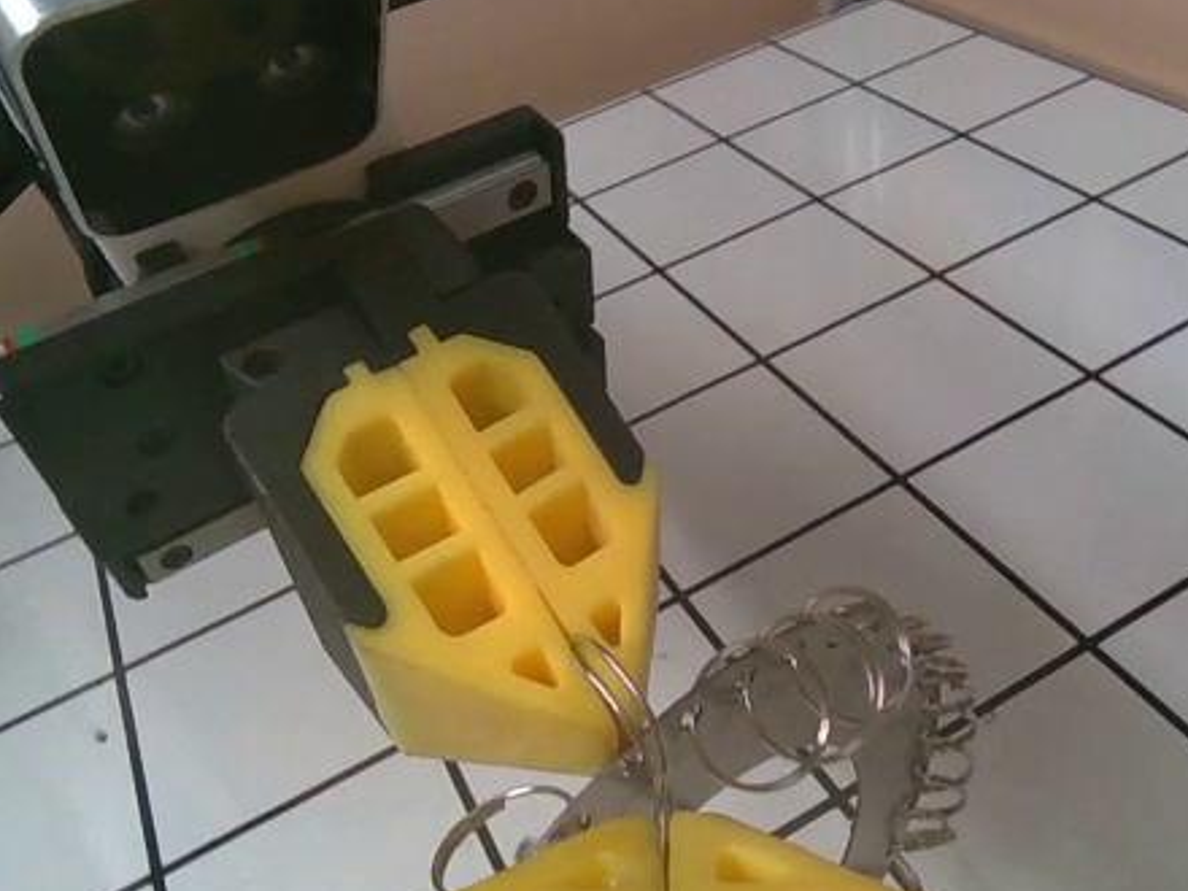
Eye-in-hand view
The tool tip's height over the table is 8.4 inches.
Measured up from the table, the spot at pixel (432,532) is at 7.8 inches.
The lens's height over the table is 11.9 inches.
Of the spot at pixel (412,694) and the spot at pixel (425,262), the spot at pixel (425,262) is higher.
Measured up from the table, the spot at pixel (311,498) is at 8.2 inches.
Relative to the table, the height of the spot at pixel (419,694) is 7.4 inches.
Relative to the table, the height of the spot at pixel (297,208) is 8.7 inches.
